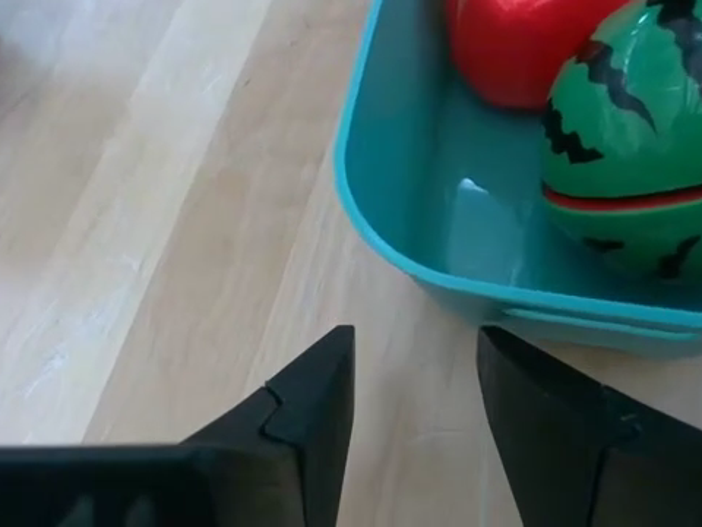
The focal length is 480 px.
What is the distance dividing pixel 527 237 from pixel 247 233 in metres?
0.09

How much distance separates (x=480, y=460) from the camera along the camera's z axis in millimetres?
123

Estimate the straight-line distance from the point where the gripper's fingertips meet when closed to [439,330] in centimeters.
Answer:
3.3

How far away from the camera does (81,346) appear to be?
16.8cm

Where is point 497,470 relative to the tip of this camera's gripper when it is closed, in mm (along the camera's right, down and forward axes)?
(22, 34, 13)

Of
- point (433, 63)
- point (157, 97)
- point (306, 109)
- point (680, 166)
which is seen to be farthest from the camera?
point (157, 97)

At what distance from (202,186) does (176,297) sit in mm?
44

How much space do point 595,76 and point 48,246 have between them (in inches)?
7.73

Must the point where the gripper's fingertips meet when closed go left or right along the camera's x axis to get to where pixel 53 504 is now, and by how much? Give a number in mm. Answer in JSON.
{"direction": "left", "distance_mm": 39}

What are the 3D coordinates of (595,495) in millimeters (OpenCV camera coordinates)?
(32, 30, 59)

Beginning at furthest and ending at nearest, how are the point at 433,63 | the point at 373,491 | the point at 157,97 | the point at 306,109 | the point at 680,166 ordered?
the point at 157,97, the point at 306,109, the point at 433,63, the point at 373,491, the point at 680,166

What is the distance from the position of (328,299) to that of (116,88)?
14.8 centimetres

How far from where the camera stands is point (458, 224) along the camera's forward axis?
148mm

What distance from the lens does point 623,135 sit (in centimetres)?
9.5

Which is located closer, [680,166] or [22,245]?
[680,166]

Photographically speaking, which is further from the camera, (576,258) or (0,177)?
(0,177)

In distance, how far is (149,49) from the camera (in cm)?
22.3

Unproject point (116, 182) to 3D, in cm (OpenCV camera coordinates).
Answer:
(-9.4, -3.3, 19.5)

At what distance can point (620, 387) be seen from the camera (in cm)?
12.1

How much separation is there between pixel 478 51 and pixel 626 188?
6.2 centimetres

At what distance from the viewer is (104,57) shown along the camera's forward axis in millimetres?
229

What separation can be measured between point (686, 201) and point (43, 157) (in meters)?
0.24

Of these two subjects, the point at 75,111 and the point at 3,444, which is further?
the point at 75,111

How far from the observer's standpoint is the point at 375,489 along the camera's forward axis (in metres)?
0.13

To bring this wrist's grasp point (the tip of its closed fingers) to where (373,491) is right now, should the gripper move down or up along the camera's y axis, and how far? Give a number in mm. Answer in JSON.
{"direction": "down", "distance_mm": 42}

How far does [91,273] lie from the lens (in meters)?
0.18

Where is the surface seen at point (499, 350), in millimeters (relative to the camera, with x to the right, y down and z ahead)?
(29, 17, 90)
